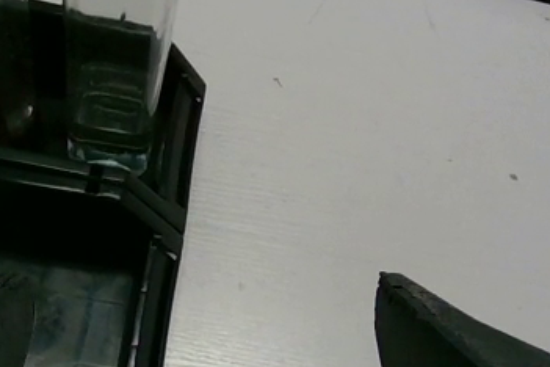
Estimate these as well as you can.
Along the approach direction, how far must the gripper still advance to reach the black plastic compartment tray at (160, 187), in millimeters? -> About 171 mm along the axis.
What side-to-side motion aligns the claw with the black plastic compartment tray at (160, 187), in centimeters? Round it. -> That's 3 cm left.
